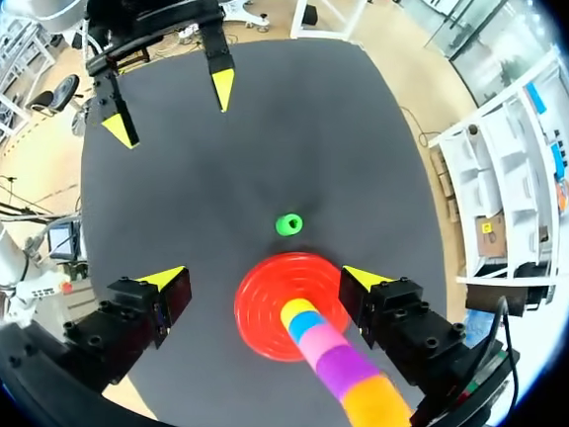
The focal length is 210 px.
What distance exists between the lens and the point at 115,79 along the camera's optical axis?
0.111 m

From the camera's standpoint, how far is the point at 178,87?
0.304 m

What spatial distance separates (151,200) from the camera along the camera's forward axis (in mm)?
276

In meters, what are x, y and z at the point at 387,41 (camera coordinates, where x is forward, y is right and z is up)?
(1.439, 1.149, 1.787)

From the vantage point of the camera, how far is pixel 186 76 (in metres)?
0.308

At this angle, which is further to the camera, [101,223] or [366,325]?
[101,223]

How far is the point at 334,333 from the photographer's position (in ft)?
0.540

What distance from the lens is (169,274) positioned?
8.7cm

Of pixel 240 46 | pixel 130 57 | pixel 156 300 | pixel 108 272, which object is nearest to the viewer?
pixel 156 300

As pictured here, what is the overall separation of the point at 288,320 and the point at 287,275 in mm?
64

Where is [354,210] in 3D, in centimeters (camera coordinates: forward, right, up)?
(32.1, 11.1, 0.4)

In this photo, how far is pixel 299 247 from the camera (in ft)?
0.988

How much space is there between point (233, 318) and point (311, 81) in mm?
435

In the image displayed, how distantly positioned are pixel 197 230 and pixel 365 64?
0.502 metres

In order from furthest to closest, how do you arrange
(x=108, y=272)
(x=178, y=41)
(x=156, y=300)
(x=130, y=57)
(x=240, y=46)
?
(x=178, y=41)
(x=130, y=57)
(x=240, y=46)
(x=108, y=272)
(x=156, y=300)

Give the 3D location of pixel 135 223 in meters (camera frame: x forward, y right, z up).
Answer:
(0.267, -0.231, -0.021)

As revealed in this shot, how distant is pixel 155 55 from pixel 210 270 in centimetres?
183.8

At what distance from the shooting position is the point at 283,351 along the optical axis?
0.833 feet

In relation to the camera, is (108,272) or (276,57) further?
(276,57)

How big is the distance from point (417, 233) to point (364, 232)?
4.87 inches

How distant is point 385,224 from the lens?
32.6 centimetres

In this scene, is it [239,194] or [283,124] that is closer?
[239,194]

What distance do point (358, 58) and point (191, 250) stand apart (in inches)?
21.07
